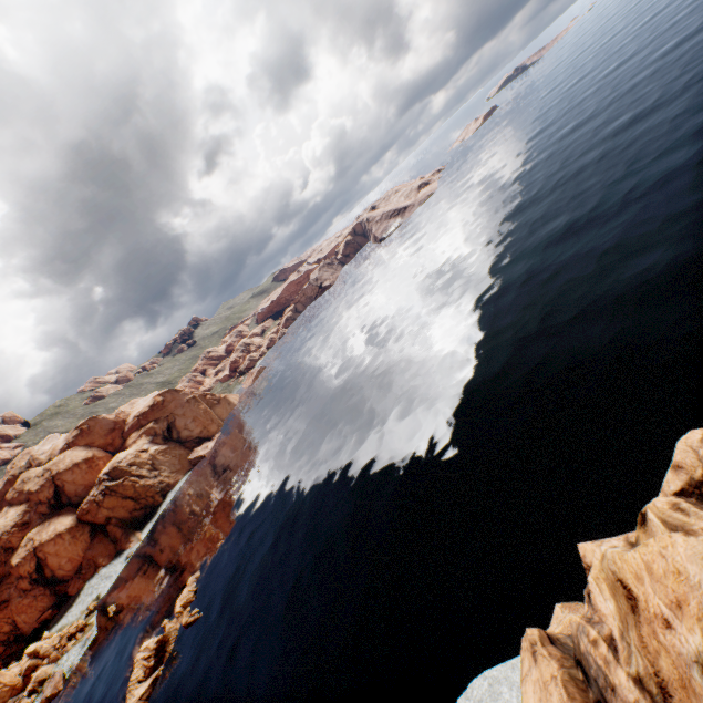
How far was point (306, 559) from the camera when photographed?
36.1 meters

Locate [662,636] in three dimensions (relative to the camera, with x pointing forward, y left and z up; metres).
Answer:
(6.32, -5.55, -5.08)

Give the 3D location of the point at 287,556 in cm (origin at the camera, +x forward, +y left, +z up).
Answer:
(3867, 700, -2239)

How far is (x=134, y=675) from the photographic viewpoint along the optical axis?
39.3 meters

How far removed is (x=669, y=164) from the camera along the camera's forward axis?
40799mm

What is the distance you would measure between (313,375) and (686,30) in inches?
3908

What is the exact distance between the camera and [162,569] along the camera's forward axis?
60240 millimetres

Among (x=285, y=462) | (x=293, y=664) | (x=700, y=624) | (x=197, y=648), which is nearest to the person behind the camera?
(x=700, y=624)

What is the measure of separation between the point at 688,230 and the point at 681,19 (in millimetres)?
84145

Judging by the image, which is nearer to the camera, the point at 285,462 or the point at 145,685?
the point at 145,685

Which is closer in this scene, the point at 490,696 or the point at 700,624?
the point at 700,624

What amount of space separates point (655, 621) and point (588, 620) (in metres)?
2.81

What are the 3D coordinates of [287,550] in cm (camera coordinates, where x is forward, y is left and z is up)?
(3936, 713, -2218)

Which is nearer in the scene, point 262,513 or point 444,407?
point 444,407

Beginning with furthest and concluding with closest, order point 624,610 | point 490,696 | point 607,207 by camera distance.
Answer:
point 607,207, point 490,696, point 624,610

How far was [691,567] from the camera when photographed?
6086mm

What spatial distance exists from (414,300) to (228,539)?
5008 centimetres

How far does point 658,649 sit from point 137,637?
6545 cm

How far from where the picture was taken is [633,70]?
73.4m

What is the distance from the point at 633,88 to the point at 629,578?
92129mm

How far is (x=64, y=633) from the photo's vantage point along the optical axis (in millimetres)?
63506

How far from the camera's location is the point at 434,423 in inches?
1465

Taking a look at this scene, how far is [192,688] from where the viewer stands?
113 feet
